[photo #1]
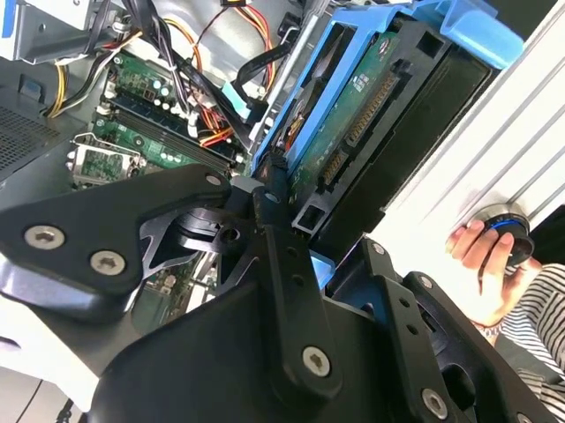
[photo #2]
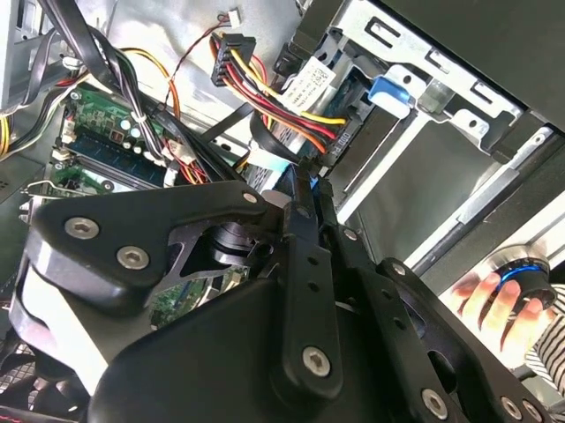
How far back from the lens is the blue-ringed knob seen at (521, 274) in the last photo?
37.4cm
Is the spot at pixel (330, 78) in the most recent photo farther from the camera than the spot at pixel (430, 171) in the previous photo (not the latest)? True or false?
False
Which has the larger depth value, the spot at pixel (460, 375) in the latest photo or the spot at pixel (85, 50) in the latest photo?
The spot at pixel (85, 50) in the latest photo
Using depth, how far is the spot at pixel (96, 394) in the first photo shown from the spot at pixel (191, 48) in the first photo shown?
35.5cm
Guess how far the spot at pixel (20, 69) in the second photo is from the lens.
19.8cm
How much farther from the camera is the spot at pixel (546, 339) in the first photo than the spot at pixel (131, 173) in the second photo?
36.4cm
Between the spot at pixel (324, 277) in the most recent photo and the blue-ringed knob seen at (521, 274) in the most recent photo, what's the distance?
38.4cm
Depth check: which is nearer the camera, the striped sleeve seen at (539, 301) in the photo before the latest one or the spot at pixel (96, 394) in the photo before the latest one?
The spot at pixel (96, 394) in the photo before the latest one
